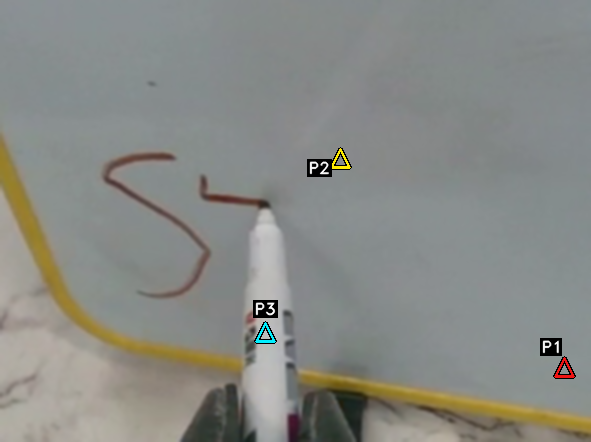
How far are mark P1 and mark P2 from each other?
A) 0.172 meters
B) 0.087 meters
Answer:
B)
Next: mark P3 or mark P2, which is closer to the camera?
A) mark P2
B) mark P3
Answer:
B)
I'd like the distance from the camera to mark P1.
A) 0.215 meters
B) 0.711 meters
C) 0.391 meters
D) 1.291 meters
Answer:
A)
